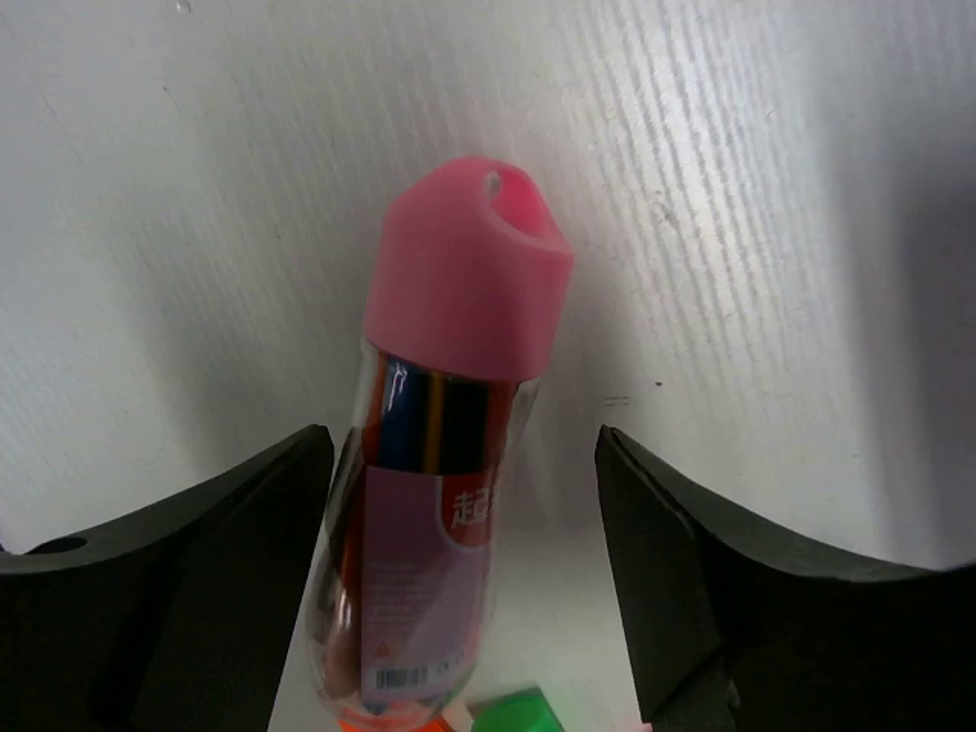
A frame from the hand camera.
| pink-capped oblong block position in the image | (443,458) |
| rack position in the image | no rack in view |
